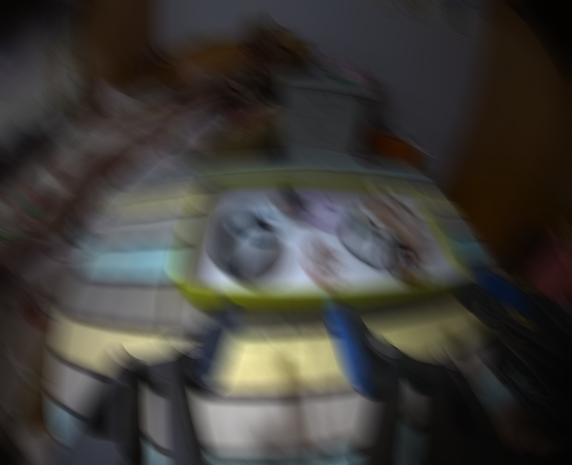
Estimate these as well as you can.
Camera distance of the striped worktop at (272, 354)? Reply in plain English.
About 15.5 cm.
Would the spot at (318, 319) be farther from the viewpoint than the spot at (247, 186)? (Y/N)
N
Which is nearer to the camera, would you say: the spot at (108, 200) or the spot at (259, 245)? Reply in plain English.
Closer: the spot at (259, 245)
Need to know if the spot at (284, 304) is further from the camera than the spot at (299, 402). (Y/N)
Y
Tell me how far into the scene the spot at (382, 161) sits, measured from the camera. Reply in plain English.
Approximately 103.2 cm.
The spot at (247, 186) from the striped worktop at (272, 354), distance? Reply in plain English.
Straight line: 19.0 cm.
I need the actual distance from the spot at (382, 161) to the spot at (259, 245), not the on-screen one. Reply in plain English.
About 108.3 cm apart.
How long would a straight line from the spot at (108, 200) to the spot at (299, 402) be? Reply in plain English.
approx 50.0 cm
